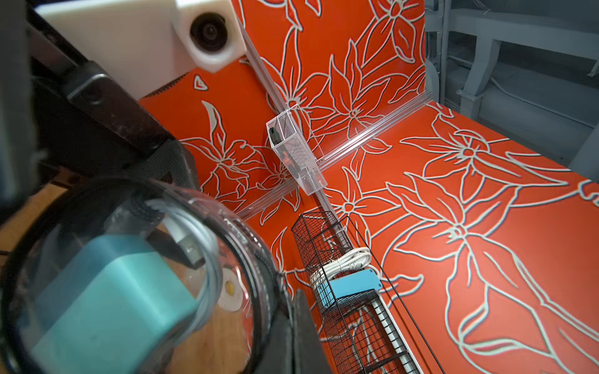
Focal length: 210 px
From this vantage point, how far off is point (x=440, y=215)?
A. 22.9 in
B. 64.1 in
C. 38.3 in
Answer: A
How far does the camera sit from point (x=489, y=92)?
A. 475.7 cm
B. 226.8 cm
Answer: B
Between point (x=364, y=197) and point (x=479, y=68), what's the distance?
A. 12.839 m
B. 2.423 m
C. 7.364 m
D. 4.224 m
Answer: B
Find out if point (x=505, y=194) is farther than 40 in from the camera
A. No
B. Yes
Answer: A
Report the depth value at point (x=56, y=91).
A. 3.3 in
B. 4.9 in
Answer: A
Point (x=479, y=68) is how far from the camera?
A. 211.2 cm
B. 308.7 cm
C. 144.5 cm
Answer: A
